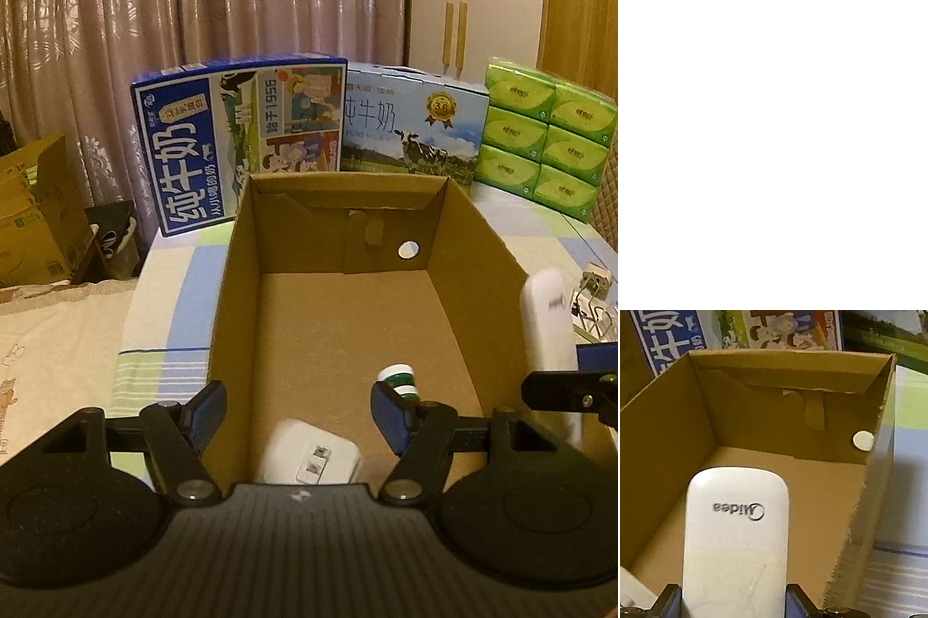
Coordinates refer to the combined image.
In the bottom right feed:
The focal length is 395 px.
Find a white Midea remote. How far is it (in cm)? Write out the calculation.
Pixel: (734, 556)
Opposite edges: (682, 581), (786, 586)
Span in the image = √((786 − 682)² + (586 − 581)²) = 104 px
Actual span ≈ 3.6 cm
Distance from the camera = focal length × actual span / span in the image = 395 × 3.6 / 104 = 13.7 cm
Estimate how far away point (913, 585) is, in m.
0.287
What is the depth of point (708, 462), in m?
0.449
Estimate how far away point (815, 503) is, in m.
0.372
